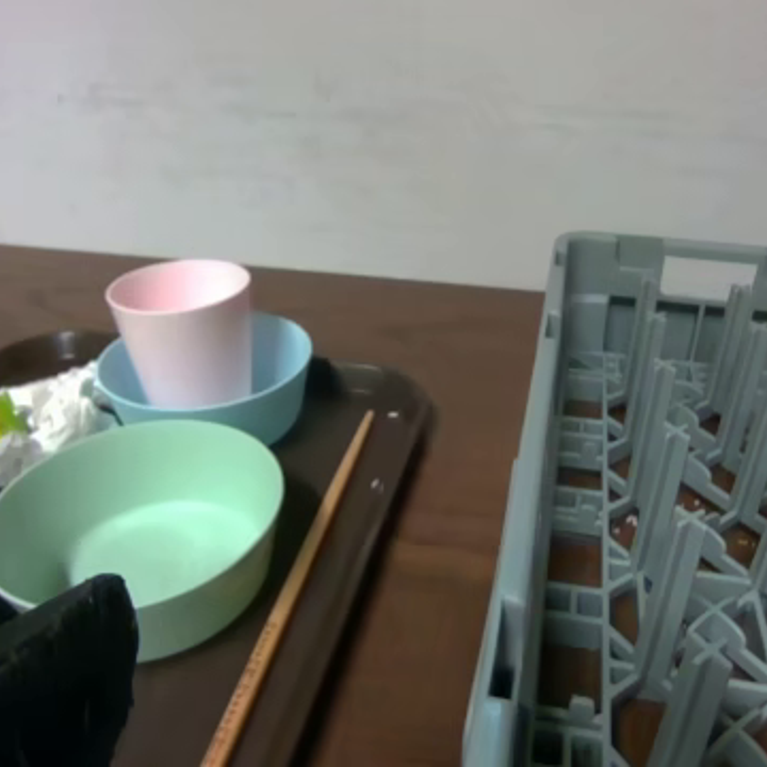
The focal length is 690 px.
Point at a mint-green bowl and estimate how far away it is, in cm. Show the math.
Pixel: (148, 508)
Edge pixels: (24, 475), (264, 576)
Size in the image = sqrt((264 - 24)^2 + (576 - 475)^2) = 260 px
True size ≈ 11.6 cm
Distance from the camera = focal length * true size / size in the image = 690 * 11.6 / 260 = 30.8 cm
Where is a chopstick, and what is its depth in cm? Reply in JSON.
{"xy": [260, 659], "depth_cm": 27.4}
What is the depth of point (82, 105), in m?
0.60
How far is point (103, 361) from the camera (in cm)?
38.2
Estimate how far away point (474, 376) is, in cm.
48.1
